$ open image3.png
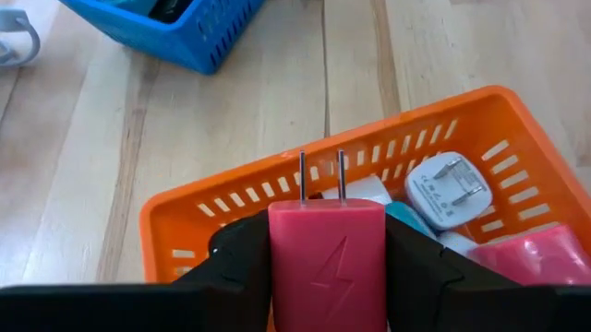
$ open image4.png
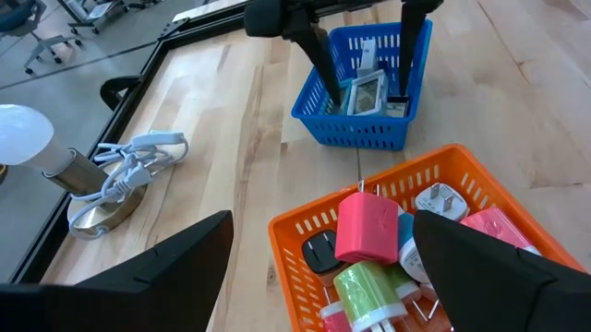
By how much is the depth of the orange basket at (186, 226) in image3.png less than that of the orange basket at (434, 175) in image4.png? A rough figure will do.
10 cm.
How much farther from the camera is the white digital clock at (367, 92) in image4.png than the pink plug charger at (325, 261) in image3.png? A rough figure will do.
22 cm.
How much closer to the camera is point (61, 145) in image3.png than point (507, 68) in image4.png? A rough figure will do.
11 cm.
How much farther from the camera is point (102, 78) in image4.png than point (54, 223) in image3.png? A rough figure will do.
268 cm.
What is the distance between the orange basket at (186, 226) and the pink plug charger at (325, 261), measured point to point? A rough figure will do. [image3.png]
About 7 cm.
